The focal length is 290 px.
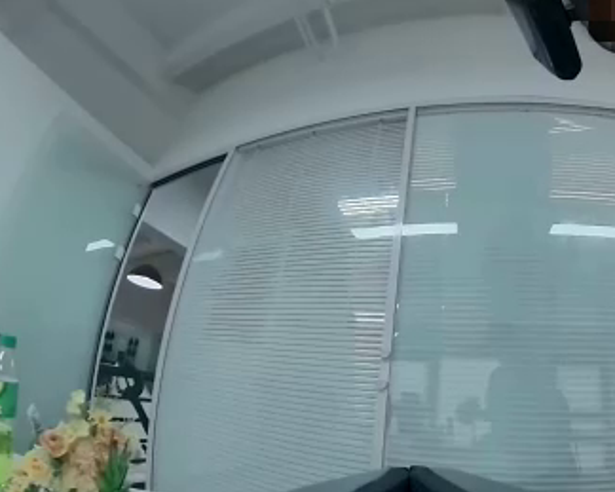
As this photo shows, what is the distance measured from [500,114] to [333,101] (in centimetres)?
91.3

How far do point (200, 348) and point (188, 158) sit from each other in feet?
4.73

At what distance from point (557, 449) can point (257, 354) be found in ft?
3.56

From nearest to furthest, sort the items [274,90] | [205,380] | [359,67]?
[205,380] < [359,67] < [274,90]

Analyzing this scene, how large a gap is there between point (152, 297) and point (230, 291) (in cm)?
374.3

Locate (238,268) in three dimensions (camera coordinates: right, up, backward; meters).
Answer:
(-0.316, -0.097, -1.382)

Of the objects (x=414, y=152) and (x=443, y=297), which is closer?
(x=443, y=297)

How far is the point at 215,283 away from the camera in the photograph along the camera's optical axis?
141.8 centimetres

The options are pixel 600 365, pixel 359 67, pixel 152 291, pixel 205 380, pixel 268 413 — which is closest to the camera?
pixel 600 365

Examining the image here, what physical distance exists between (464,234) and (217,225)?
1.24 m

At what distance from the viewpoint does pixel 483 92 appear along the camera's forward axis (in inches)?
48.08

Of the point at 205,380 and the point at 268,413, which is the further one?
the point at 205,380

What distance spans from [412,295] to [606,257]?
2.250 ft

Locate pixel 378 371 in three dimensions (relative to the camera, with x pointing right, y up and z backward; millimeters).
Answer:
(206, -387, -818)

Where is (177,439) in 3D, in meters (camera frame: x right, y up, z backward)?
(-0.642, -0.793, -1.129)

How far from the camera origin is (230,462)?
93.9cm

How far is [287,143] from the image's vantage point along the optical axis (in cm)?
171.2

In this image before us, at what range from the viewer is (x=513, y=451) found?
1.631ft

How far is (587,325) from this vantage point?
549 mm

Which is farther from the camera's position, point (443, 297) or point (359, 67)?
point (359, 67)

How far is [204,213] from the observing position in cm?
172.7

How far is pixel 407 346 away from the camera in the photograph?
0.81 metres

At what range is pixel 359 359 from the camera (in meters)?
0.87
